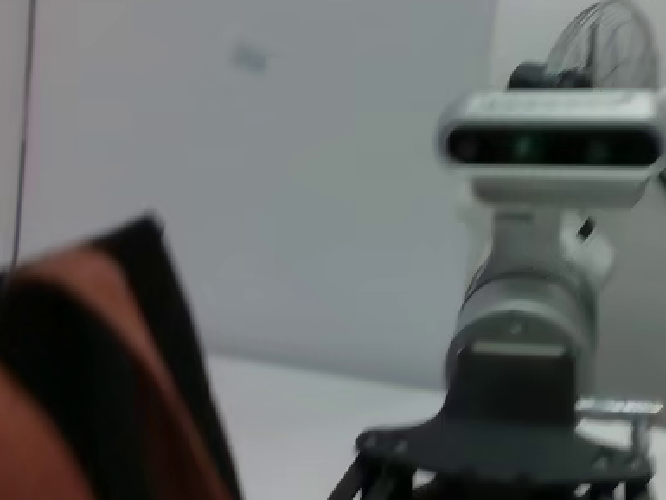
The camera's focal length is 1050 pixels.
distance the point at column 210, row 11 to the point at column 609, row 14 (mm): 1688
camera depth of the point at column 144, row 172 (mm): 925
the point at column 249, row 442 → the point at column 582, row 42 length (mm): 1845
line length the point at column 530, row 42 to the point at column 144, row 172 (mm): 1669
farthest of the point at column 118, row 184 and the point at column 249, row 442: point at column 118, row 184
